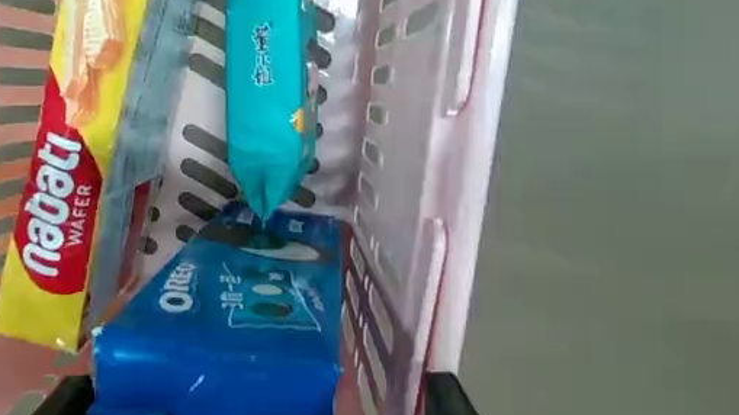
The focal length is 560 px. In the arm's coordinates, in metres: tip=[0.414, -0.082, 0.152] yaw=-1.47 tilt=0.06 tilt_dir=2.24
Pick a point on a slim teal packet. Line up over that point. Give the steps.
Slim teal packet: pixel (269, 12)
Going straight down, the gripper lands at: (264, 377)
Error right in the image ≈ -0.006 m
Error up in the image ≈ 0.112 m
Image right, in the arm's axes = (cos(yaw), sin(yaw)) = (cos(-1.47), sin(-1.47)) = (0.101, -0.995)
Image up, in the arm's axes = (-sin(yaw), cos(yaw)) = (0.995, 0.101)
Move = error right · image right + error up · image up = -0.006 · (0.101, -0.995) + 0.112 · (0.995, 0.101) = (0.111, 0.017) m
Target = tip + move = (0.414, -0.082) + (0.111, 0.017) = (0.525, -0.065) m
Length of the move = √(0.111² + 0.017²) = 0.112 m
Lined up before moving (within 0.02 m)? 0.112 ≥ 0.02, so no
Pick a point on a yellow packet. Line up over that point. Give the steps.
Yellow packet: pixel (79, 193)
Going straight down, the gripper lands at: (264, 377)
Error right in the image ≈ -0.073 m
Error up in the image ≈ 0.043 m
Image right, in the arm's axes = (cos(yaw), sin(yaw)) = (cos(-1.47), sin(-1.47)) = (0.101, -0.995)
Image up, in the arm's axes = (-sin(yaw), cos(yaw)) = (0.995, 0.101)
Move = error right · image right + error up · image up = -0.073 · (0.101, -0.995) + 0.043 · (0.995, 0.101) = (0.035, 0.077) m
Target = tip + move = (0.414, -0.082) + (0.035, 0.077) = (0.449, -0.005) m
Length of the move = √(0.035² + 0.077²) = 0.085 m
Lined up before moving (within 0.02 m)? 0.085 ≥ 0.02, so no
